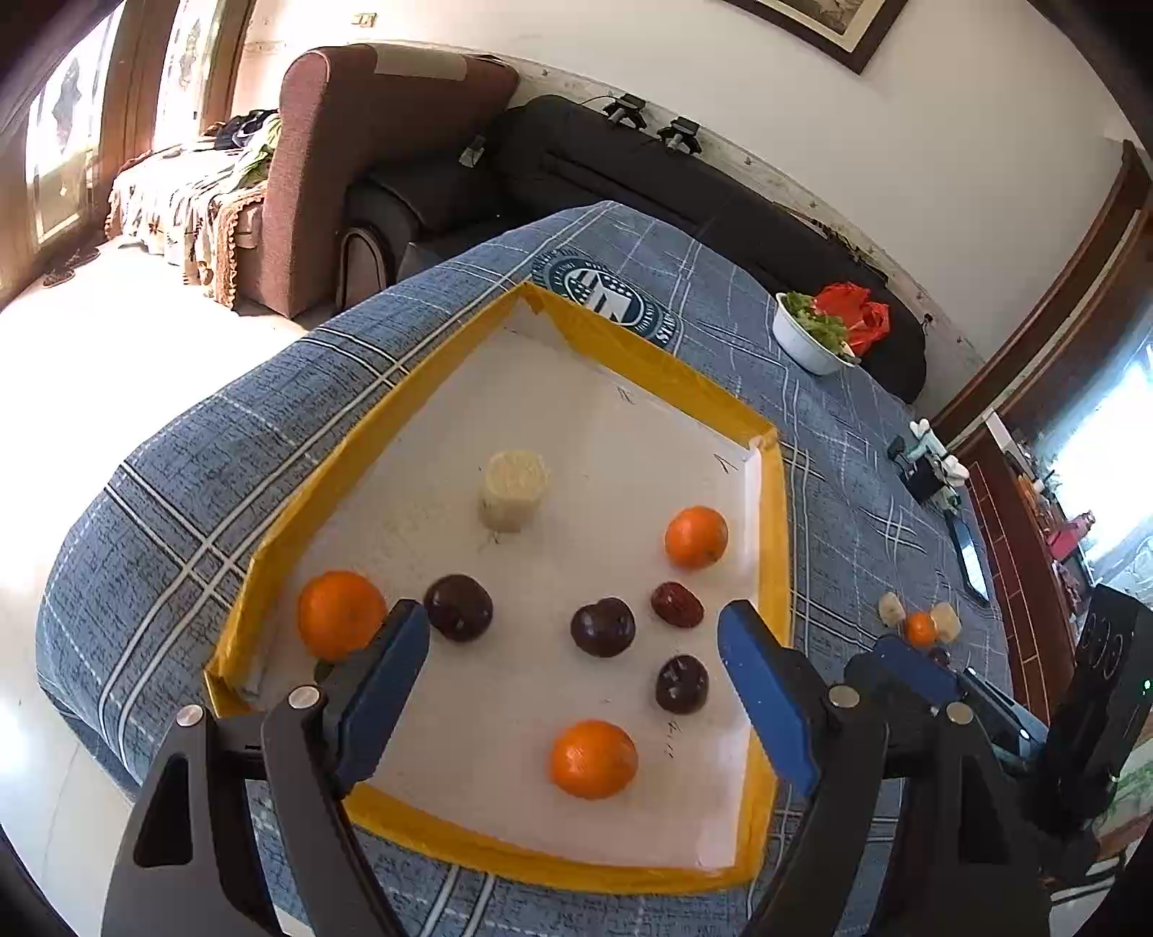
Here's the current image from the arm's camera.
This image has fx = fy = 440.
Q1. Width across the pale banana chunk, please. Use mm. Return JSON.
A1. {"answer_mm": 28}

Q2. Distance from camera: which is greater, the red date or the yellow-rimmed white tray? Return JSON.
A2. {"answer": "yellow-rimmed white tray"}

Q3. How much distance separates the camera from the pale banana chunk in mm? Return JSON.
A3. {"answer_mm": 203}

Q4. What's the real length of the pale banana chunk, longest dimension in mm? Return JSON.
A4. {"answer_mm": 42}

